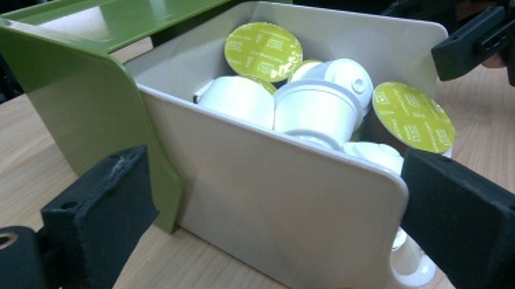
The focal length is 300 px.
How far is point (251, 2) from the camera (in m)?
0.206
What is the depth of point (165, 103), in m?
0.122
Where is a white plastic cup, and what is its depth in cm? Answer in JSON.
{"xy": [318, 108], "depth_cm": 15.3}
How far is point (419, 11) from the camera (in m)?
0.227
